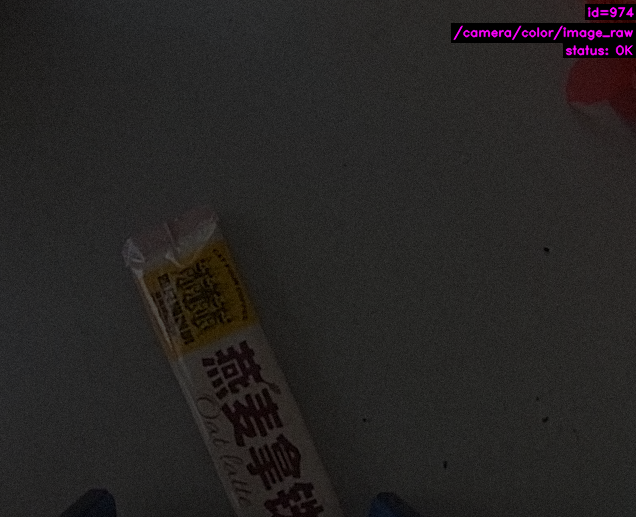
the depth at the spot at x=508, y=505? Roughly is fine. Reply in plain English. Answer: That's 0.15 metres.
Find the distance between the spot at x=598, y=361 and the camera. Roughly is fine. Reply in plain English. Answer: 0.16 metres.
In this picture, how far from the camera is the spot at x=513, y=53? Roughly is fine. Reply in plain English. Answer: The depth is 0.18 metres.
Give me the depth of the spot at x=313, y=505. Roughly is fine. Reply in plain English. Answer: Approximately 0.15 metres.
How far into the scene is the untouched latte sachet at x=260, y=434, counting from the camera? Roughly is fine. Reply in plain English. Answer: It's about 0.15 metres away.
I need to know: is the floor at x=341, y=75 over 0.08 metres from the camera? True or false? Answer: True
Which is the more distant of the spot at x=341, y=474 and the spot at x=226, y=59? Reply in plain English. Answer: The spot at x=226, y=59 lies farther out.
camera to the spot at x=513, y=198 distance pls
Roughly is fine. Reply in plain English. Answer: Its depth is about 0.17 metres.
